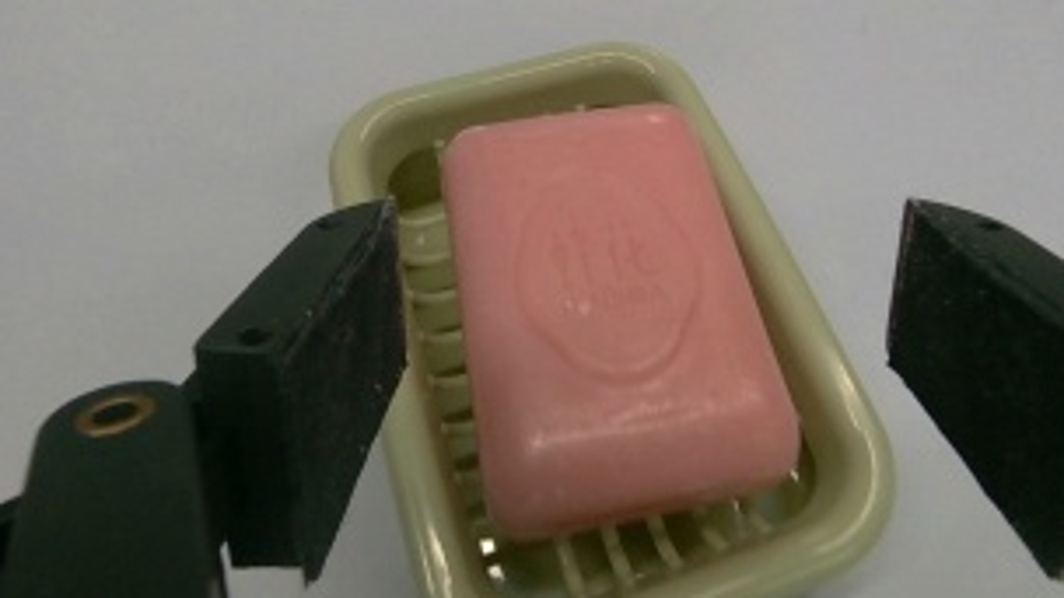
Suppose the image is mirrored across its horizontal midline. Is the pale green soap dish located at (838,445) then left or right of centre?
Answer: right
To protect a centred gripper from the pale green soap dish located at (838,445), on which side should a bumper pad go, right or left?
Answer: right
